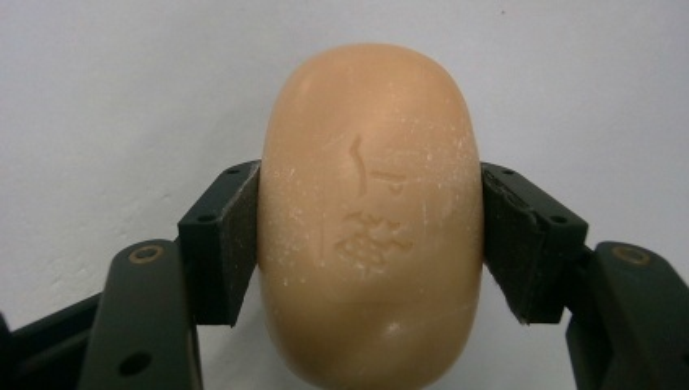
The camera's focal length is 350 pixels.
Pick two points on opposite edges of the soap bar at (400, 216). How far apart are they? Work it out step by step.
Physical span ≈ 5.4 cm
Edges: (259, 216), (481, 216)
Span in pixels = 481 - 259 = 222 px
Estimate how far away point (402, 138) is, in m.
0.076
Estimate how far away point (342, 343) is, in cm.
7.6
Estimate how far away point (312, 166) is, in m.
0.077
